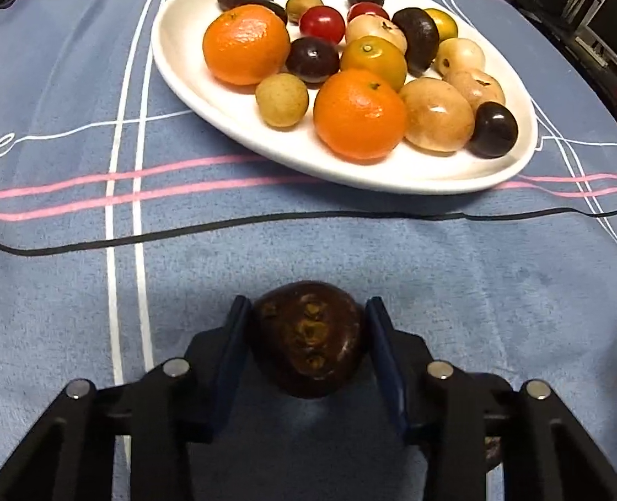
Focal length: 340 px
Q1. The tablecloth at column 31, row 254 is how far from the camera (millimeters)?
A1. 114 mm, roughly.

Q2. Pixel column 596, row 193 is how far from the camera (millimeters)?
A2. 200 mm, roughly.

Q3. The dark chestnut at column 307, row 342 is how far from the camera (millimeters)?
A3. 106 mm, roughly.

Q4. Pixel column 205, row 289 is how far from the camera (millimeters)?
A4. 129 mm, roughly.

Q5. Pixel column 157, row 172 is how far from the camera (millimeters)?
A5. 143 mm, roughly.

